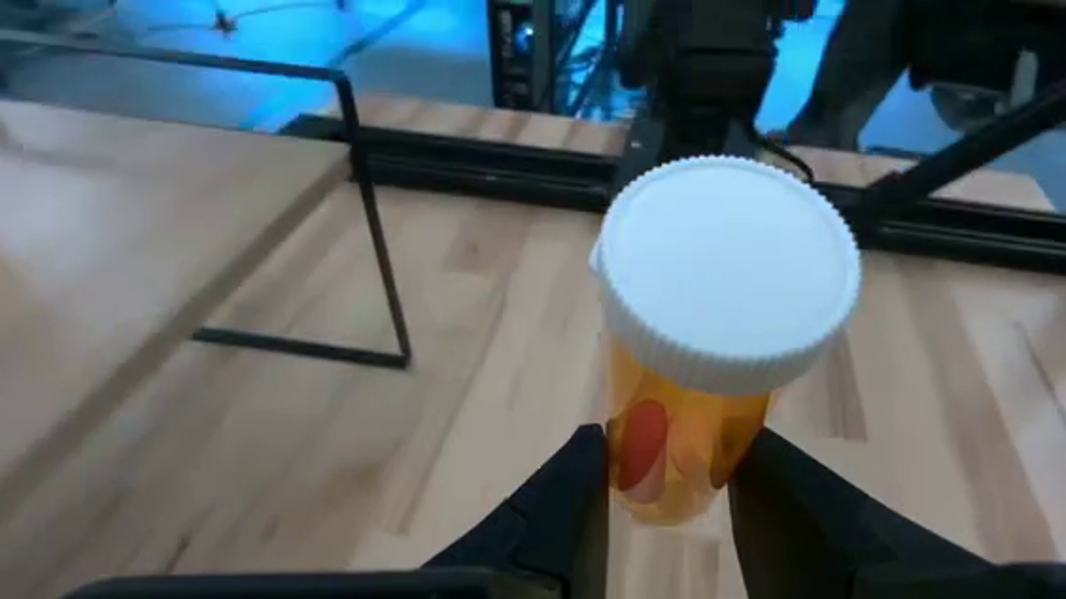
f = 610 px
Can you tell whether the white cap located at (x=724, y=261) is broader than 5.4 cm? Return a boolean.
False

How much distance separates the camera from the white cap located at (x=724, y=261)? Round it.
About 6 cm.

